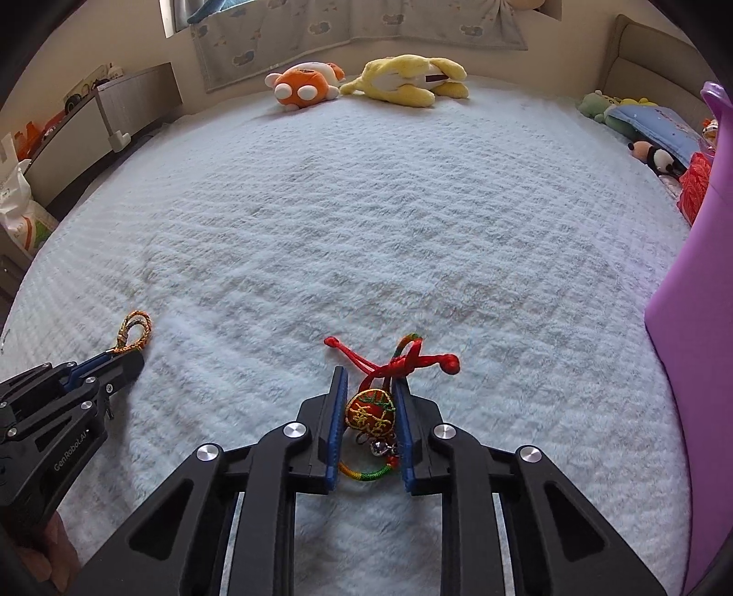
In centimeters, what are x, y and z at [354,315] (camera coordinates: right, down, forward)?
(-0.7, 0.1, 15.0)

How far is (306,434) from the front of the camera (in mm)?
74

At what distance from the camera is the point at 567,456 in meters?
0.097

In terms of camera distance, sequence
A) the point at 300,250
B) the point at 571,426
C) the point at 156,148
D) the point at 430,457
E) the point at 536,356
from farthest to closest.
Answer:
1. the point at 156,148
2. the point at 300,250
3. the point at 536,356
4. the point at 571,426
5. the point at 430,457

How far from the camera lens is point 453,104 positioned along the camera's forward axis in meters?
0.408

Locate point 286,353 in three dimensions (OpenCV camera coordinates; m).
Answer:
(-0.042, 0.021, 0.139)

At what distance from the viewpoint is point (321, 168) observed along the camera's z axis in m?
0.252

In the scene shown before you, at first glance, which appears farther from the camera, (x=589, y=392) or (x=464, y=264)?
(x=464, y=264)

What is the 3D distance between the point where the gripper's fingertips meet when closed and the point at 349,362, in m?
0.017

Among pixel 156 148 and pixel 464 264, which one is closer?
pixel 464 264

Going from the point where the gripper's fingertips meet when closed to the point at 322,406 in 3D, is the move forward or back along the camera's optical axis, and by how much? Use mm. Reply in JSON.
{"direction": "back", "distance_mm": 37}

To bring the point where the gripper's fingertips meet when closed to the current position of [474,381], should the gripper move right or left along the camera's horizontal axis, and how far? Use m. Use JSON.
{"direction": "right", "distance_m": 0.050}

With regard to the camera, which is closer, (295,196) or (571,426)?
(571,426)

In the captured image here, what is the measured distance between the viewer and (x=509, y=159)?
0.265 m

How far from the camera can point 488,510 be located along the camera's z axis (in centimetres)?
4.6

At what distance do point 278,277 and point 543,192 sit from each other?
25.7 cm

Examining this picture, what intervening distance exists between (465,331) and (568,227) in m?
0.157

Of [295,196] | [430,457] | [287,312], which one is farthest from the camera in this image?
[295,196]

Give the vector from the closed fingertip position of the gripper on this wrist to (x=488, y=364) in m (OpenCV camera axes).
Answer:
(0.059, -0.011, 0.000)

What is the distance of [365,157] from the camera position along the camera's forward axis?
264 mm

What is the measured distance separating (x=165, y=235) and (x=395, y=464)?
0.272 m

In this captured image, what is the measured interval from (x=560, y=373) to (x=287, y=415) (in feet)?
0.457

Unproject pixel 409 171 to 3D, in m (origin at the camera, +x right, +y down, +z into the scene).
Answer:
(0.038, -0.133, 0.239)

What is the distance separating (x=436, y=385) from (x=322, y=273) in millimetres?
94

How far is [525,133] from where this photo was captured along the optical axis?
0.332 metres

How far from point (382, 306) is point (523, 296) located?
0.284 feet

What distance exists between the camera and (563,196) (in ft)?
0.727
